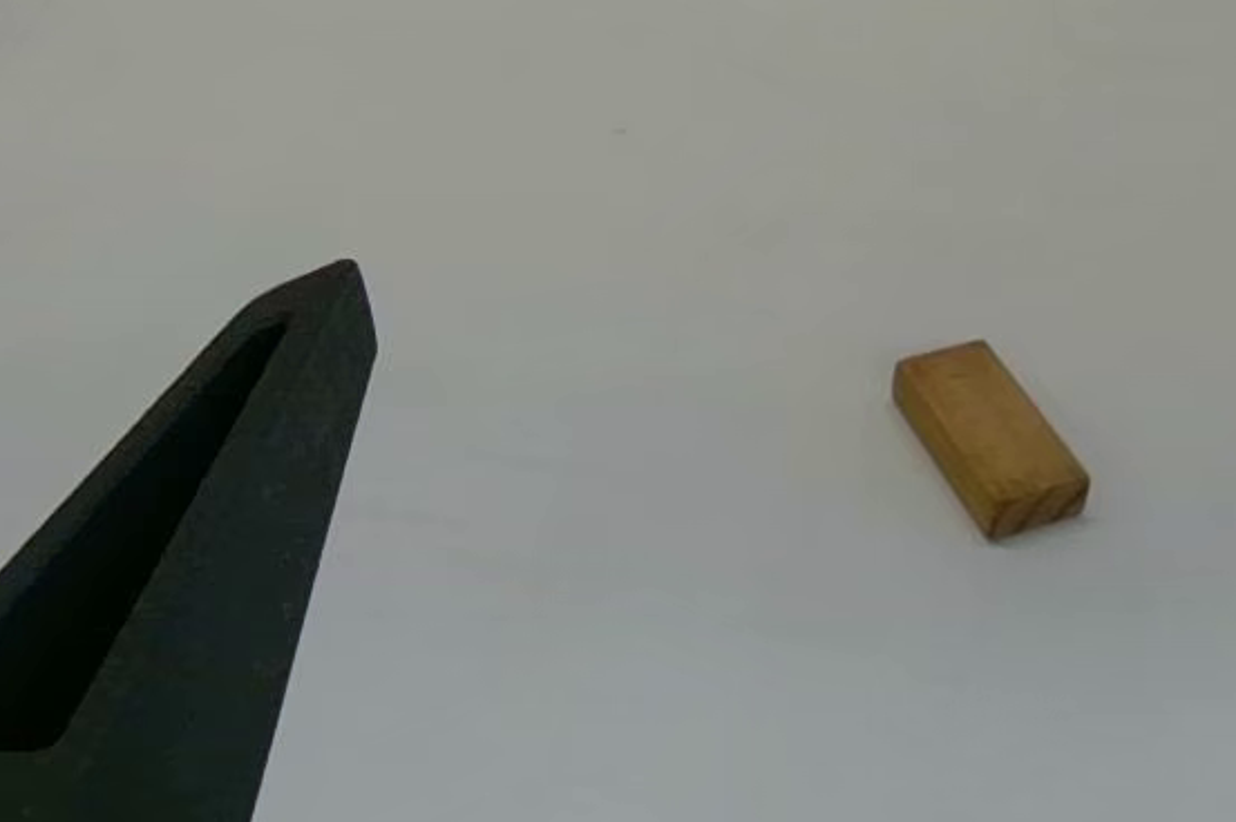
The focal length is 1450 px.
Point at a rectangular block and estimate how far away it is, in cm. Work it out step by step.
Pixel: (1011, 467)
Edge pixels: (941, 469), (1034, 407)
Apparent span = √((1034 − 941)² + (469 − 407)²) = 112 px
True span ≈ 3.0 cm
Distance from the camera = focal length × true span ÷ apparent span = 1450 × 3.0 ÷ 112 = 38.8 cm
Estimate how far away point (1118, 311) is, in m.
0.439
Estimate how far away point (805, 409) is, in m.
0.397
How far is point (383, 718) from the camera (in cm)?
31.3
